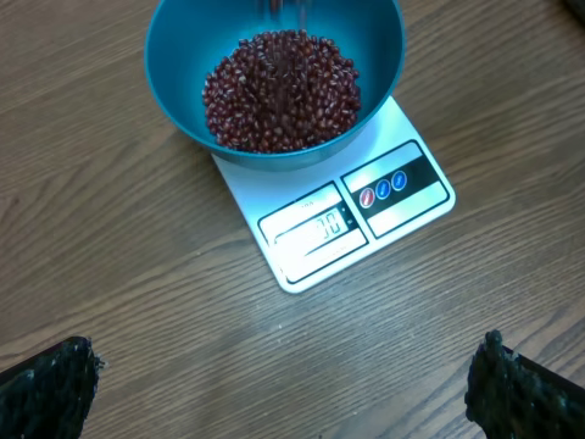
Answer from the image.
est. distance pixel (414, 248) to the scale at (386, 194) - 0.05 metres.
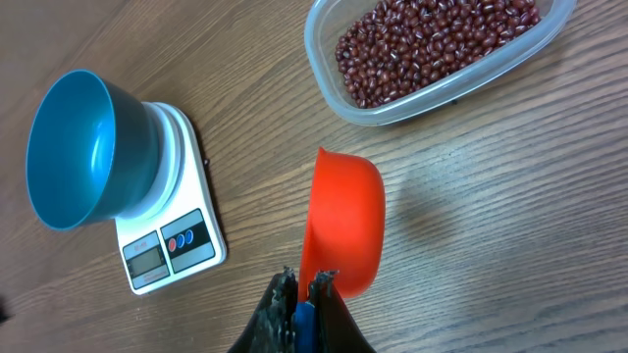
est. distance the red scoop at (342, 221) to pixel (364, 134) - 0.19 metres.
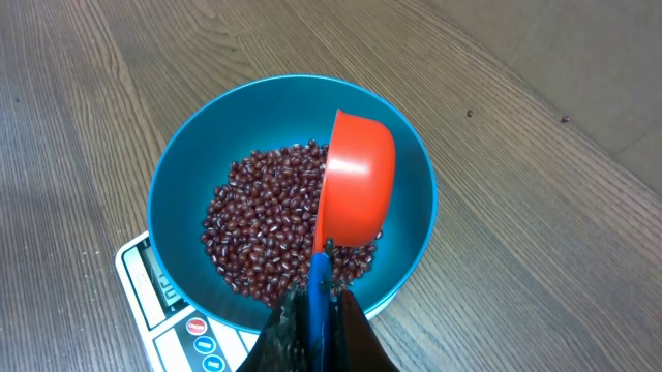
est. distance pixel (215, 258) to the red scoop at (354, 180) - 0.13 metres.
